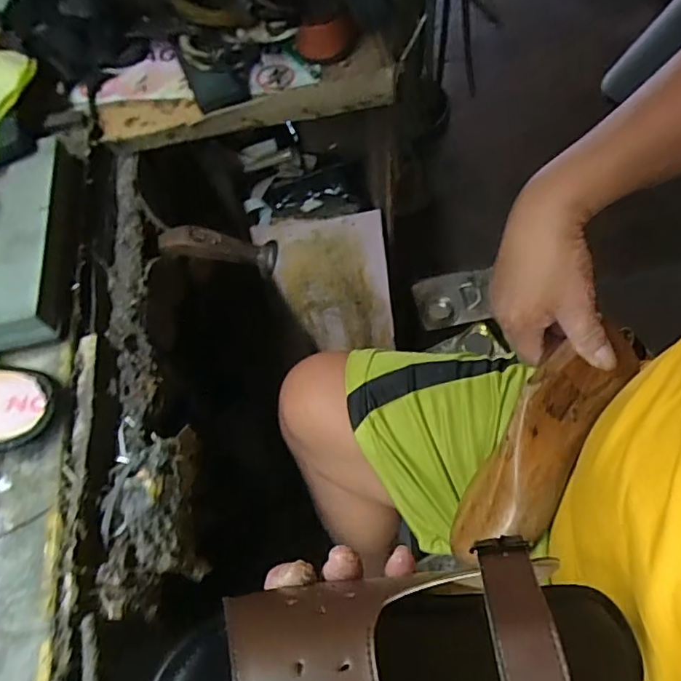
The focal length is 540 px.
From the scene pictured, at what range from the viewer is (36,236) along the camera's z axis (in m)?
0.407

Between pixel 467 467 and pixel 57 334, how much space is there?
35.8cm

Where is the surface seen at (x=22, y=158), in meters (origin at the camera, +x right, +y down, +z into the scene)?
(-0.250, -0.143, 0.447)

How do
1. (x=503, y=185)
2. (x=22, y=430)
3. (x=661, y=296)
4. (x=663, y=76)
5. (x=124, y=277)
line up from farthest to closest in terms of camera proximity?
(x=503, y=185)
(x=661, y=296)
(x=124, y=277)
(x=663, y=76)
(x=22, y=430)

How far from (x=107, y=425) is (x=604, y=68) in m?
1.547

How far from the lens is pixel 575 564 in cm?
34.2

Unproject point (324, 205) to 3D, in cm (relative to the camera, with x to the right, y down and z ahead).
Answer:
(-1.9, -17.7, 73.0)

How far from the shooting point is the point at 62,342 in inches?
15.53

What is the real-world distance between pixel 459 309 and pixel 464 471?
1.581ft

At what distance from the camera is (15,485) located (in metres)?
0.345

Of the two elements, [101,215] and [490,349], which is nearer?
[101,215]

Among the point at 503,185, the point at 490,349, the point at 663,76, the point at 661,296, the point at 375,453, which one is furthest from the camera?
the point at 503,185

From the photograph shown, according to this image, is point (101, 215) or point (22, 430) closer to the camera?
point (22, 430)

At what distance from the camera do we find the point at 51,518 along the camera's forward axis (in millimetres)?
329

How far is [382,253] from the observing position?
772 mm

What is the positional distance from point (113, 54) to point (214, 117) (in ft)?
0.448

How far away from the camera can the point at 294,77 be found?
1.800 ft

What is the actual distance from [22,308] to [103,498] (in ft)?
0.451

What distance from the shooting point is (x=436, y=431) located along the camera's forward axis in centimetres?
50.5

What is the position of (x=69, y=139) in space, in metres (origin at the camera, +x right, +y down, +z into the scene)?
(-0.235, -0.174, 0.492)

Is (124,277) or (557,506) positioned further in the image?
(124,277)

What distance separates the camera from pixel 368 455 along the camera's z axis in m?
0.512

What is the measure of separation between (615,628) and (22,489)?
35.1 cm
